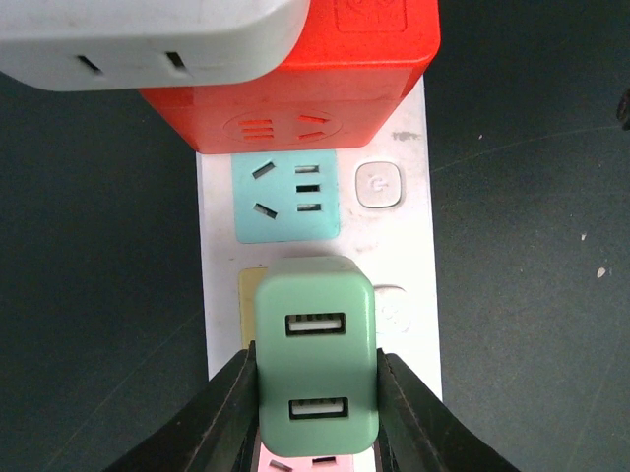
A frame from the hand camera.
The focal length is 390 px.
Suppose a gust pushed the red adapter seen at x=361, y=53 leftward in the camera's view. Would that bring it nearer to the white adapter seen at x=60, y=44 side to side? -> yes
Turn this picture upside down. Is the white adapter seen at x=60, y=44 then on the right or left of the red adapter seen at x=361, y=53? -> right
